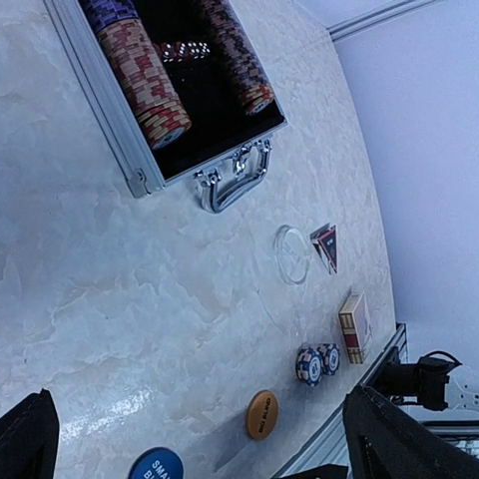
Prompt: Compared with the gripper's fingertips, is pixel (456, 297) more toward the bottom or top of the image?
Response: top

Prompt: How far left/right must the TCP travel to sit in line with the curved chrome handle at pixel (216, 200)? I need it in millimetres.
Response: right: 16 millimetres

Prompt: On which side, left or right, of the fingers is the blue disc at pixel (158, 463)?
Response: left

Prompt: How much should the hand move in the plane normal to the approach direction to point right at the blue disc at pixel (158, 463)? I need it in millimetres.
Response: left: 28 millimetres / down: 150 millimetres

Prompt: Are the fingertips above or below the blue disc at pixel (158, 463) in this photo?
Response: above

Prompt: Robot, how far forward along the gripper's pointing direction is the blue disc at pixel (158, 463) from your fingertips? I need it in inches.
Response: 2.4 inches

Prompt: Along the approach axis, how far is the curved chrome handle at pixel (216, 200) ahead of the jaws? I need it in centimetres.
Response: 20.1 centimetres

